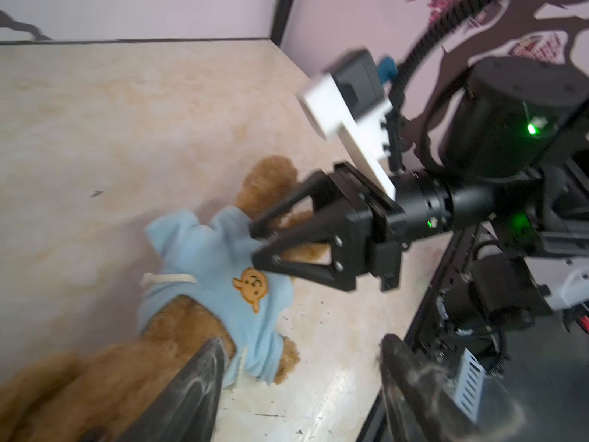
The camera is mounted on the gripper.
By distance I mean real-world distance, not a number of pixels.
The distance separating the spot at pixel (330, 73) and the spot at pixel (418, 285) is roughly 41 centimetres.
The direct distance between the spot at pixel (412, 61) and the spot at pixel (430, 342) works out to 38 centimetres.
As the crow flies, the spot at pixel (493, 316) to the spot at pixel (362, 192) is 31 centimetres.
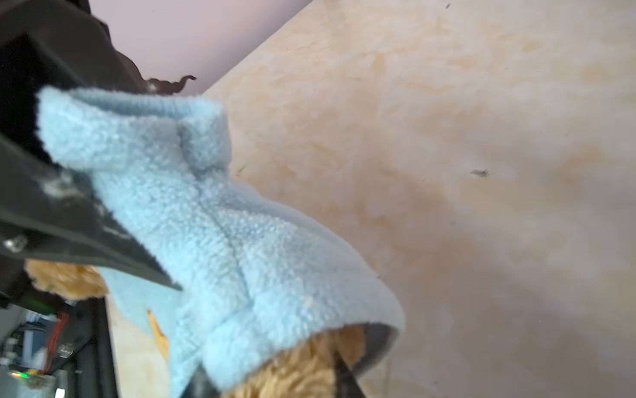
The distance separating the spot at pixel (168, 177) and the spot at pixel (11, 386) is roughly 49 centimetres.
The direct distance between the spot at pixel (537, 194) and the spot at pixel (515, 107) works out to 10 centimetres.
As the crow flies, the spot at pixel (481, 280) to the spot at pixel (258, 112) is 39 centimetres.
